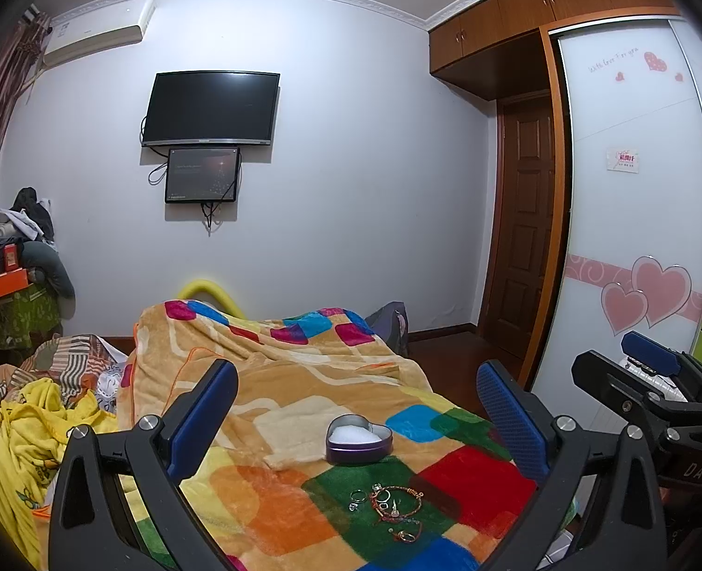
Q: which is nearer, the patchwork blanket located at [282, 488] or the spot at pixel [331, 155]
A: That would be the patchwork blanket located at [282, 488].
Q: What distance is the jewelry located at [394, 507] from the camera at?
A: 27.1cm, roughly.
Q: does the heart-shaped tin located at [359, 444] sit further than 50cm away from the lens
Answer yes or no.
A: no
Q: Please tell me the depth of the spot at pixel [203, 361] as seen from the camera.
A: Close to 62.8cm.
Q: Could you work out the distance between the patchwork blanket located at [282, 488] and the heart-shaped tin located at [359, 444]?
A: It's about 12.4cm.
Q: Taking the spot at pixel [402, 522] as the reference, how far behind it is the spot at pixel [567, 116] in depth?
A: by 59.0cm
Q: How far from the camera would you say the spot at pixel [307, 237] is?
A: Looks like 162.3cm.
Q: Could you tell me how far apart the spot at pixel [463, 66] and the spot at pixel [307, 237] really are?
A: They're about 158.7cm apart.
